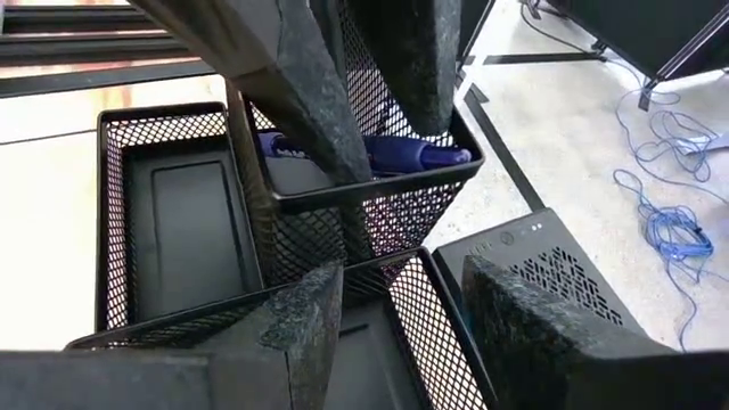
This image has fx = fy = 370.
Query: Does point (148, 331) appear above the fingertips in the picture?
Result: No.
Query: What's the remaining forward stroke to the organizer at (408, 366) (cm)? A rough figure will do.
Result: I'd say 14 cm.
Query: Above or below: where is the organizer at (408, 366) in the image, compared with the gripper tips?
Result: The organizer at (408, 366) appears below the gripper tips in the image.
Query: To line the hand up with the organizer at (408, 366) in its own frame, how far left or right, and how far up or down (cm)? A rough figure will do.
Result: Go 2 cm to the right and 17 cm down.
